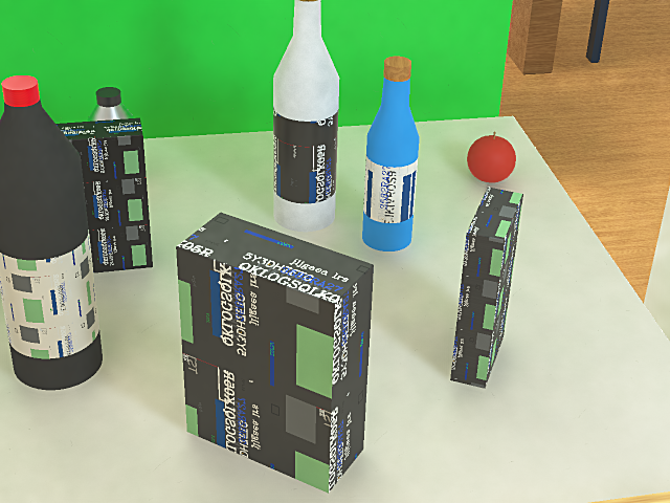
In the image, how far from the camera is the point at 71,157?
102.7cm

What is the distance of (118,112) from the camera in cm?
141.0

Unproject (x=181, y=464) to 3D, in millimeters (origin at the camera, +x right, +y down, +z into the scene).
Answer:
(-141, 196, 1048)

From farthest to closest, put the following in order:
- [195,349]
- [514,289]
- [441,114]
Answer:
[441,114] → [514,289] → [195,349]

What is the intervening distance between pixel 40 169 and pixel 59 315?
15.6cm

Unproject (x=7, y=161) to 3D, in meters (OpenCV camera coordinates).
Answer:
(-0.285, -0.078, 0.999)

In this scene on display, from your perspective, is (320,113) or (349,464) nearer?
(349,464)

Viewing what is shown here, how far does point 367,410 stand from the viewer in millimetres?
1116

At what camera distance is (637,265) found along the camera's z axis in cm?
284.0

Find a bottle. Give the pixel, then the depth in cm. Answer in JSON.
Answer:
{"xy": [41, 243], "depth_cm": 103.5}

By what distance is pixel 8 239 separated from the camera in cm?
103.5

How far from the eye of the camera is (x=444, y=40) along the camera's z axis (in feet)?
5.465

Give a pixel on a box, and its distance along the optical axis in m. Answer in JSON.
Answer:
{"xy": [114, 192], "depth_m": 1.244}

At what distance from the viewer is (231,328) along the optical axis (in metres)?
0.980

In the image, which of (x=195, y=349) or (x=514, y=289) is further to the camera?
(x=514, y=289)

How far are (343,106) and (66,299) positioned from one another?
0.721m

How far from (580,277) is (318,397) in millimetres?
471

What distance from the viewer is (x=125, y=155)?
1222mm

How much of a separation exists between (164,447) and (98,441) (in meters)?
0.063
